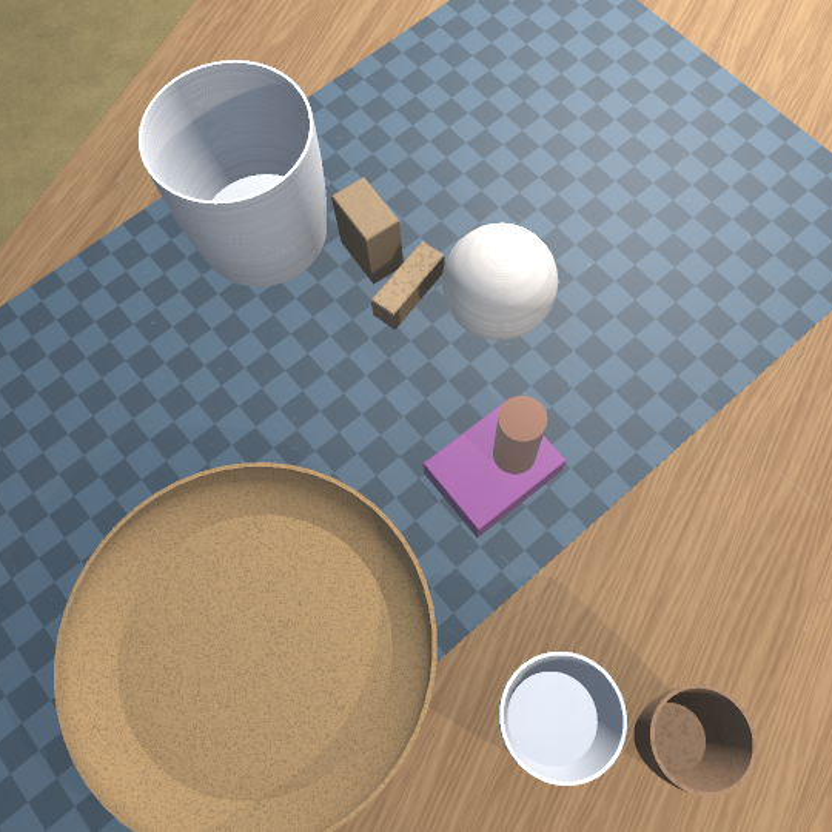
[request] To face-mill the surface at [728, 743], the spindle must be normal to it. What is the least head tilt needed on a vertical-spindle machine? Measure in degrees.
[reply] 85
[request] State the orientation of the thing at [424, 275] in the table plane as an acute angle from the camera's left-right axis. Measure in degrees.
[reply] 53
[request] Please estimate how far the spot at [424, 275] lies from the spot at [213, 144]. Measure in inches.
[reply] 6.1
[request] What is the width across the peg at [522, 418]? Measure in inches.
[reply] 0.9
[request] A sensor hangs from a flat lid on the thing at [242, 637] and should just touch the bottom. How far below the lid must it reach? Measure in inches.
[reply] 0.9
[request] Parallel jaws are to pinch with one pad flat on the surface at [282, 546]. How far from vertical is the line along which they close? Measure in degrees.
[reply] 0
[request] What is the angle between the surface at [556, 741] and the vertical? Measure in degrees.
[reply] 90
